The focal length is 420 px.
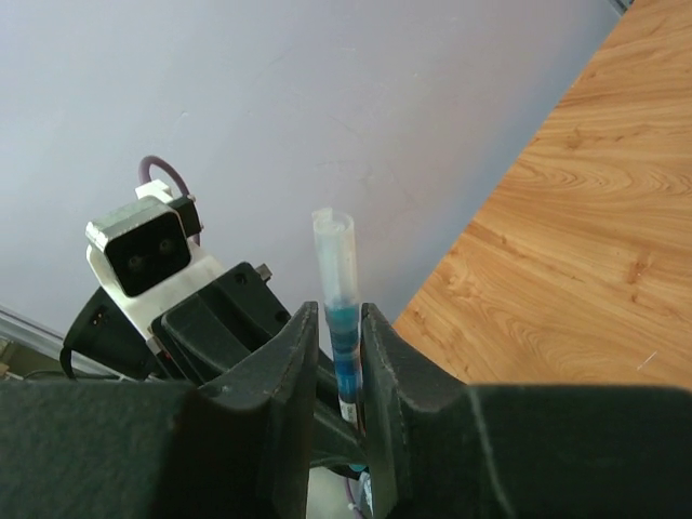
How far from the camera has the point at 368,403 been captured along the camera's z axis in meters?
0.108

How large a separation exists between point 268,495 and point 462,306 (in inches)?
22.79

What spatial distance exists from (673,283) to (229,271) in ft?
1.274

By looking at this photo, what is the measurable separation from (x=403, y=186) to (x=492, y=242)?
0.619ft

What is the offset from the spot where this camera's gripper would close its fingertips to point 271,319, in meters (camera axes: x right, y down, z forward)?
(-0.030, 0.013, 0.070)

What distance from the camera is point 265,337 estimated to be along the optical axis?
214mm

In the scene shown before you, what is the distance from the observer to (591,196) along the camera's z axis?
0.514m

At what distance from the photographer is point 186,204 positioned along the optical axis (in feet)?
0.758

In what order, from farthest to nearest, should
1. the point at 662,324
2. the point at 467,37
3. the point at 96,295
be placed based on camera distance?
1. the point at 467,37
2. the point at 662,324
3. the point at 96,295

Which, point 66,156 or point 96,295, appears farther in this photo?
point 66,156

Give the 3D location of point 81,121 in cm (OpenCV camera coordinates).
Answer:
(-38.3, -19.8, 61.0)

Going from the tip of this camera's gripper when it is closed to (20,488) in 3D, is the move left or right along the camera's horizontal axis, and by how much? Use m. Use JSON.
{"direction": "left", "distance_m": 0.016}

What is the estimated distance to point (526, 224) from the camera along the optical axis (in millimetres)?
590

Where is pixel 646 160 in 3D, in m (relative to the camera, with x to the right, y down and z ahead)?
(0.346, -0.110, 0.475)

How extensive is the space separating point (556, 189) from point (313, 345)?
0.564 metres

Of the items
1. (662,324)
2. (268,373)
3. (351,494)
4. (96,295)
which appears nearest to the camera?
(268,373)

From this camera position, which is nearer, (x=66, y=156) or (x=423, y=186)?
(x=66, y=156)

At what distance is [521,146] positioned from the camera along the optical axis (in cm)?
75.9

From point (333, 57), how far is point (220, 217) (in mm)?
312

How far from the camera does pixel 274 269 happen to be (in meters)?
0.734

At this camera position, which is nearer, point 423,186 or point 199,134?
point 199,134

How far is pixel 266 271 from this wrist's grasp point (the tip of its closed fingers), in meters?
0.112

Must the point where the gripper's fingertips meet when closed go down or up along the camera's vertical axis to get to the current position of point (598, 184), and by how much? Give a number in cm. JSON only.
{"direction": "up", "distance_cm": 10.9}

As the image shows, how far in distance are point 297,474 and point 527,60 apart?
0.810m

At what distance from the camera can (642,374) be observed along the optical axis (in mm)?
355

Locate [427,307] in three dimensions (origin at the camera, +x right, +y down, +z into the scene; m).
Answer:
(0.137, 0.082, 0.679)

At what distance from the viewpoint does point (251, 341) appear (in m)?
0.214
